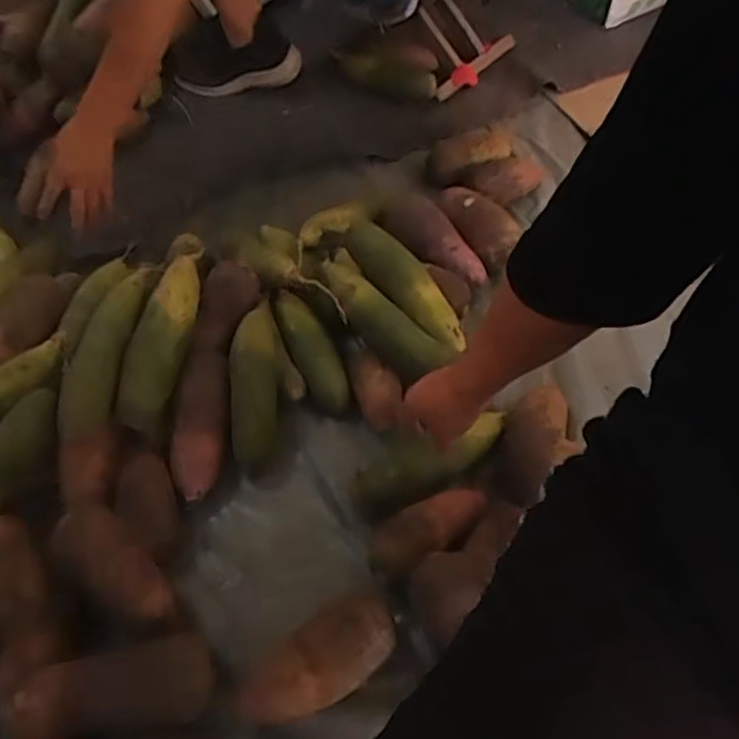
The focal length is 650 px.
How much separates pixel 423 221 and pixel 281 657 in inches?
23.27

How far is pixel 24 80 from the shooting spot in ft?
3.621

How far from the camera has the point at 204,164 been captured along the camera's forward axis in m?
1.200

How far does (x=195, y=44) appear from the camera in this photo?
1208mm

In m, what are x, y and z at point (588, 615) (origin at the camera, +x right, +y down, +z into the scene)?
(0.118, 0.133, 0.349)

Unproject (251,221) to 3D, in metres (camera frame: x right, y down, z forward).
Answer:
(-0.202, -0.253, 1.106)

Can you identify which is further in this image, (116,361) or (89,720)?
(116,361)

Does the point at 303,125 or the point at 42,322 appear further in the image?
the point at 303,125

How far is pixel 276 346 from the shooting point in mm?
804

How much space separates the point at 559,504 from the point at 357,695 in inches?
13.22

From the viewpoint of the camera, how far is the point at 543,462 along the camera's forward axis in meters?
0.723

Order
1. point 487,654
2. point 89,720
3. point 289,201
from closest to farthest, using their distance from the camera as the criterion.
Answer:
point 487,654 → point 89,720 → point 289,201

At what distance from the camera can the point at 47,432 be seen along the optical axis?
27.90 inches

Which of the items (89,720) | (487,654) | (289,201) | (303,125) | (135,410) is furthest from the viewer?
(303,125)

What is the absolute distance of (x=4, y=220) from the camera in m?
1.087

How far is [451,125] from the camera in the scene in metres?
1.235

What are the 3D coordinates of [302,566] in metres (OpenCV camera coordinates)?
(-0.072, 0.210, 0.687)

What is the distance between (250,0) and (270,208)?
13.63 inches

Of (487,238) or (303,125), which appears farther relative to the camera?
(303,125)

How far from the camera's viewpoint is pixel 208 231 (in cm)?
108.9

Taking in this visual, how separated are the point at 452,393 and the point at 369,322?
0.247m

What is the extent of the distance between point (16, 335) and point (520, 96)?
102.2cm

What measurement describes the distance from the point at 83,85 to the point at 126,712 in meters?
1.005
